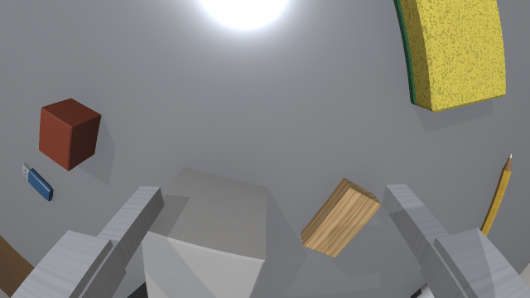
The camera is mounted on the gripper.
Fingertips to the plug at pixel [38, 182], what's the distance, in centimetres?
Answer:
21.5
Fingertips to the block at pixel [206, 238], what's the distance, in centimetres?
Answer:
3.3
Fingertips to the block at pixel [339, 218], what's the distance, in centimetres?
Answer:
6.6
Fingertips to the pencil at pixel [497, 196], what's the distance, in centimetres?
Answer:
22.5
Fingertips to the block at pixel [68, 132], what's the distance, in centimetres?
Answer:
12.1
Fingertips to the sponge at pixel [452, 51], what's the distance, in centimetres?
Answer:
12.2
